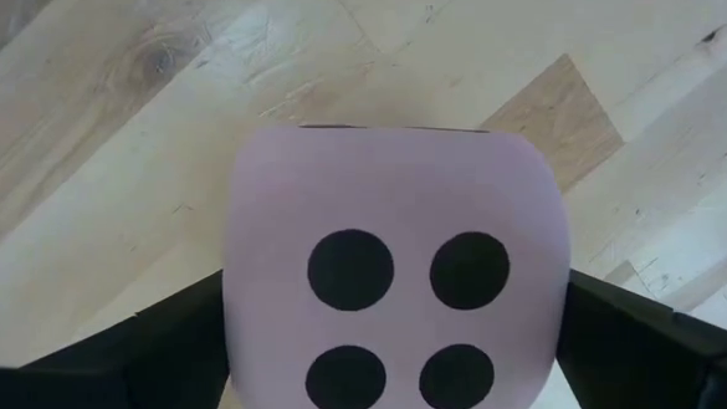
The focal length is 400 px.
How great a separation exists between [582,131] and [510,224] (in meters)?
0.105

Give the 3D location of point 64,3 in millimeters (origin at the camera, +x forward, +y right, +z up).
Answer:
(133, -101, 68)

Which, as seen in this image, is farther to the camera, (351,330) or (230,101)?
(230,101)

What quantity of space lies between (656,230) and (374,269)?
0.158 metres

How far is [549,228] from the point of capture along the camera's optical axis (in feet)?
0.275

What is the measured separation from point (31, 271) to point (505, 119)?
192mm

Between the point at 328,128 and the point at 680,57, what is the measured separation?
0.159m

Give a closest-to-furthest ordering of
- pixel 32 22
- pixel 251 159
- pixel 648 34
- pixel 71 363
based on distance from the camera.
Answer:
pixel 71 363 < pixel 251 159 < pixel 32 22 < pixel 648 34

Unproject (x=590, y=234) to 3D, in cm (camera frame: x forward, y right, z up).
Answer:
(17.3, 9.8, -1.3)

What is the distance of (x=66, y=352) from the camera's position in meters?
0.060

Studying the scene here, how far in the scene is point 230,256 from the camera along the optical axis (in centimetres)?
7.9

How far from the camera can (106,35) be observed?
0.449 ft

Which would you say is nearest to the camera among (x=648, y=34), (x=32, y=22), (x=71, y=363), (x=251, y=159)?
(x=71, y=363)

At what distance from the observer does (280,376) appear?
0.271 feet

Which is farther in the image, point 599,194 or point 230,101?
point 599,194

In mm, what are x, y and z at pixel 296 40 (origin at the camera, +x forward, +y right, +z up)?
(144, -24, 59)

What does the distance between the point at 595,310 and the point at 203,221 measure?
132mm

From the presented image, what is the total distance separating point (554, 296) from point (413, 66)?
9.8 cm

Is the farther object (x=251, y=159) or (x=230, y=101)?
(x=230, y=101)

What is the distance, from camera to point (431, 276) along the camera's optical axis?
0.082 meters

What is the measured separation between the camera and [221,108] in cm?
14.6

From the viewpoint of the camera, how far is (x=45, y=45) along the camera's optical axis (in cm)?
13.5

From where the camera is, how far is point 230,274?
0.080 m
